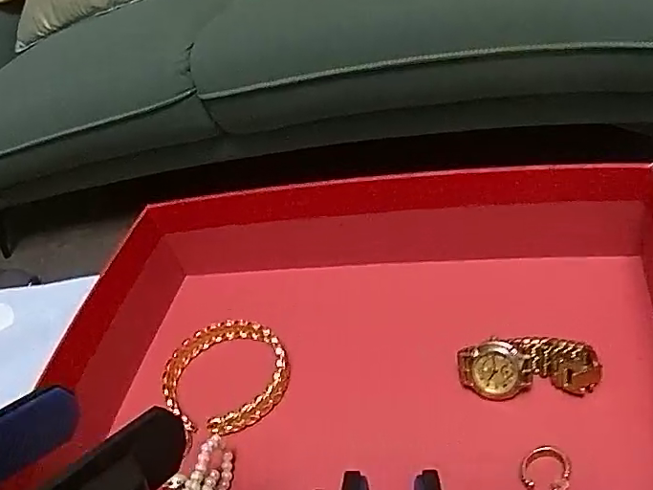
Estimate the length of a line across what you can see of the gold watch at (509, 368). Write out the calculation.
Actual size ≈ 5.2 cm
Opposite edges: (459, 368), (600, 368)
Size in pixels = 600 − 459 = 141 px
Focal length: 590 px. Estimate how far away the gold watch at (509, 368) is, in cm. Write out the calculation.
Distance = focal length × actual size / size in pixels = 590 × 5.2 / 141 = 21.8 cm
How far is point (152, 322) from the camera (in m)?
0.276
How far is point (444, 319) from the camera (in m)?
0.245
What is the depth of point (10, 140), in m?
0.842
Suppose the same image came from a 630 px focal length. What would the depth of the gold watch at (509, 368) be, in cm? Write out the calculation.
Distance = focal length × actual size / size in pixels = 630 × 5.2 / 141 = 23.2 cm
